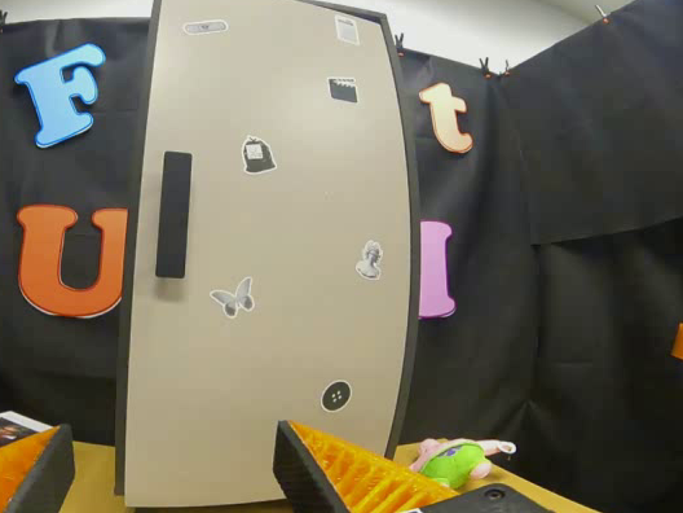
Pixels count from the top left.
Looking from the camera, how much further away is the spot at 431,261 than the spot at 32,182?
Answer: about 37.6 centimeters
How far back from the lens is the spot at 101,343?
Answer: about 80.6 centimeters
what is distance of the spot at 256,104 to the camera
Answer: about 47.1 centimeters
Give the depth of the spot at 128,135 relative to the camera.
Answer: about 90.7 centimeters
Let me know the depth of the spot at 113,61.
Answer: about 91.9 centimeters
